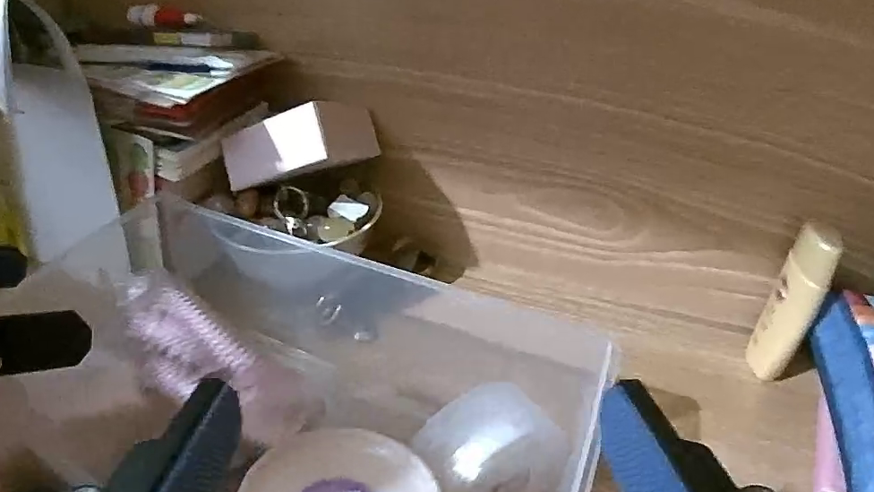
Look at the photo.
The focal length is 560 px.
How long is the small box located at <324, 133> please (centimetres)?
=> 9.6 cm
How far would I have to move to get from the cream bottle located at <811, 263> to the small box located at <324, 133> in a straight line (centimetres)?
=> 28.3 cm
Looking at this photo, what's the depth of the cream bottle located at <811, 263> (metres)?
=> 0.252 m
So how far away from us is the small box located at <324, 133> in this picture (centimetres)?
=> 29.7 cm
